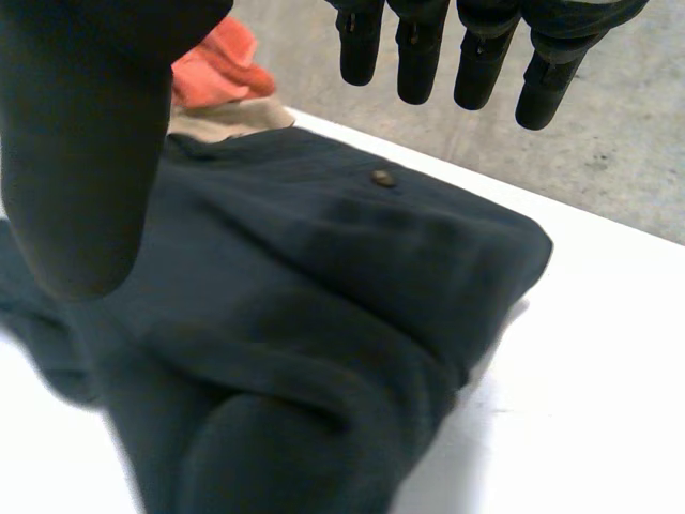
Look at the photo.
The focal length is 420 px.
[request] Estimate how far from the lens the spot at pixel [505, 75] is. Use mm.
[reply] 618 mm
